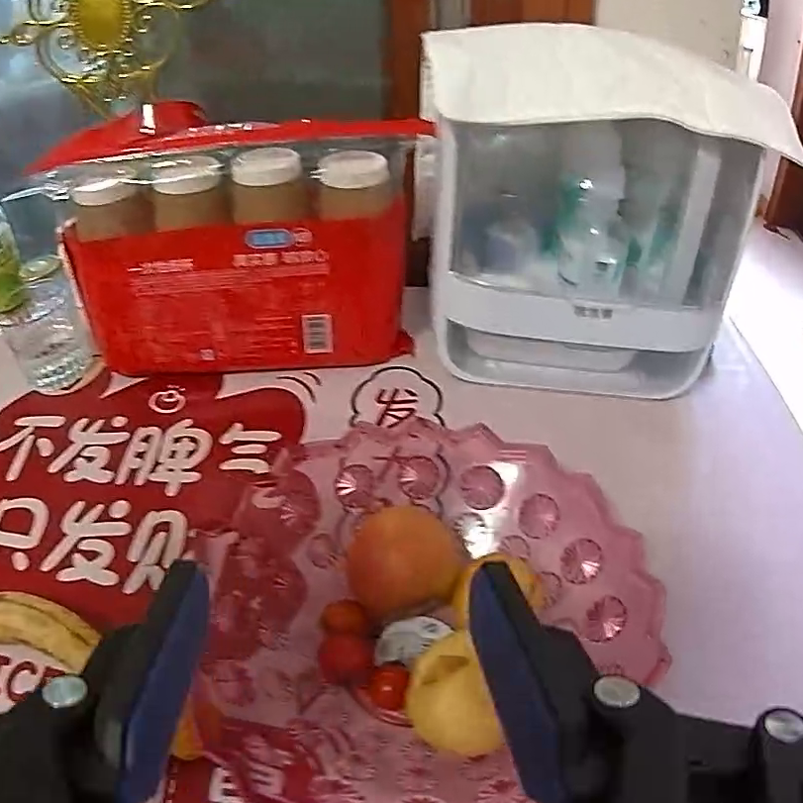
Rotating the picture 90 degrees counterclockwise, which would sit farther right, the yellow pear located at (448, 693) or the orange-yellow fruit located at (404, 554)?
The yellow pear
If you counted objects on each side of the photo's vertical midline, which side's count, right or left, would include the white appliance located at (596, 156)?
Right
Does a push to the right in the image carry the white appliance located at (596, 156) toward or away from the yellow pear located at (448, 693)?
Away from
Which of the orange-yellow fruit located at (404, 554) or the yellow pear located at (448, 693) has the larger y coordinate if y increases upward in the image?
The orange-yellow fruit
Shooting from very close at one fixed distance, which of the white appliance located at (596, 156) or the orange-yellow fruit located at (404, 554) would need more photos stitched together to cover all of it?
The white appliance
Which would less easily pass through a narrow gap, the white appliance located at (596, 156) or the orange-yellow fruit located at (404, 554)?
The white appliance
